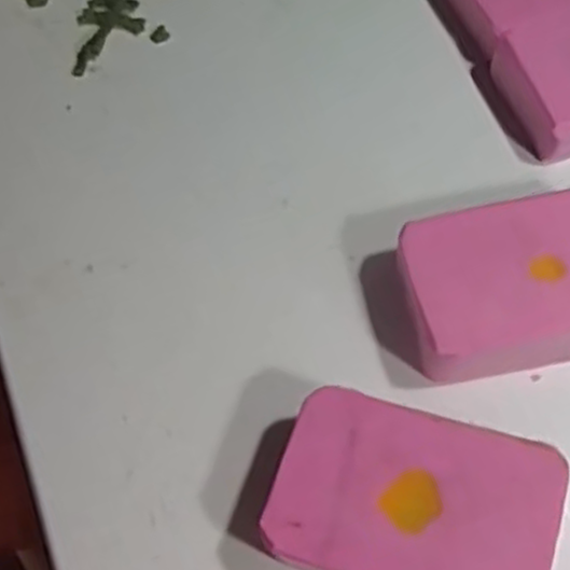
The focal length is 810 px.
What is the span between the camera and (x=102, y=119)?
0.297 m

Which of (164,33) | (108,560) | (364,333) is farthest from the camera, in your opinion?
(164,33)

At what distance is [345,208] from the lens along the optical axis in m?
0.270

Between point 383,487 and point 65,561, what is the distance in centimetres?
9.1

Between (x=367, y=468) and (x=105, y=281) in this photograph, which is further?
(x=105, y=281)

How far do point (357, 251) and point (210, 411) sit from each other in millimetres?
70

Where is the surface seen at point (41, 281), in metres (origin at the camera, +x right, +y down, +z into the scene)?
(-0.078, -0.001, 0.265)

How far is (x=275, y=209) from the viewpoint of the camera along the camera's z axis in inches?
10.68

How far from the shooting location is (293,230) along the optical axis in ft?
0.879

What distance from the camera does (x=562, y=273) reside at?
22.8 centimetres

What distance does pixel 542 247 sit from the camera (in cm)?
23.3

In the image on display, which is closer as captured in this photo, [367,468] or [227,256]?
[367,468]

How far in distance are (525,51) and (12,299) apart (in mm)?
189

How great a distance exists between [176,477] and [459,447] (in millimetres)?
83

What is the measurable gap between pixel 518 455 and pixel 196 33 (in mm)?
200

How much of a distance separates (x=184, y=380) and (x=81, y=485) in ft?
0.137

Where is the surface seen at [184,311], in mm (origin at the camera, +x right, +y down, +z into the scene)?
(-32, 9, 260)

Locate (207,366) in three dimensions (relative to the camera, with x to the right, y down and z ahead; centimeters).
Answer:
(-2.4, 2.5, 25.0)

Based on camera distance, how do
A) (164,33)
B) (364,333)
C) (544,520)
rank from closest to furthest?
(544,520) → (364,333) → (164,33)

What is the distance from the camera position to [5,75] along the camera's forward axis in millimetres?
307

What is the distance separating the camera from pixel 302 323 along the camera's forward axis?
0.253m

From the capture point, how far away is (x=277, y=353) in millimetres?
249

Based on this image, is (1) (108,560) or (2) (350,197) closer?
(1) (108,560)
